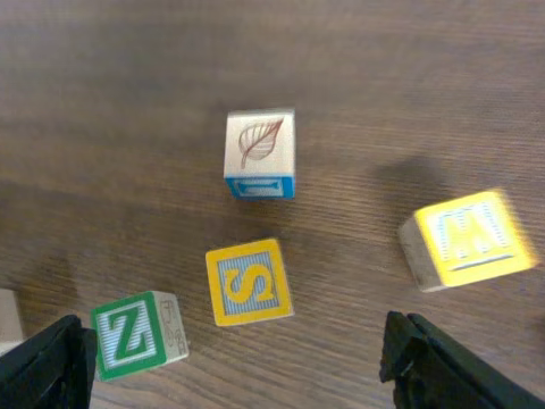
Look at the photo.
To wedge a folded napkin into the gap between the green-bordered cube @ (137, 323) and the yellow cube @ (246, 273), which side of the green-bordered cube @ (137, 323) should it go against, from the camera's view: right or left?
Right
Switching this landscape shot to portrait by rotating it 90 degrees to the right, is the yellow cube @ (246, 273) below or above the green-bordered cube @ (137, 323)?
Below
